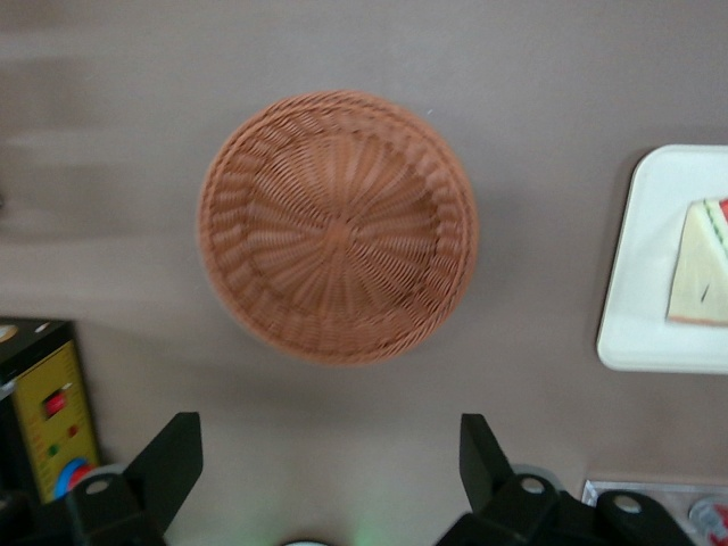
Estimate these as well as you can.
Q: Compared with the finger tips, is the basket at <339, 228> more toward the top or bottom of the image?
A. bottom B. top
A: B
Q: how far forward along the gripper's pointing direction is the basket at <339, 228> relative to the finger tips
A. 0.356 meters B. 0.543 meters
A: A
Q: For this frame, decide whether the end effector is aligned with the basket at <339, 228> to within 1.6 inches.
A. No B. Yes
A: A
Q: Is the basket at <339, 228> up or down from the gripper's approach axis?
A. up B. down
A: A
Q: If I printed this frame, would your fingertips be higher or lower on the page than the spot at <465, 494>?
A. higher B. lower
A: A
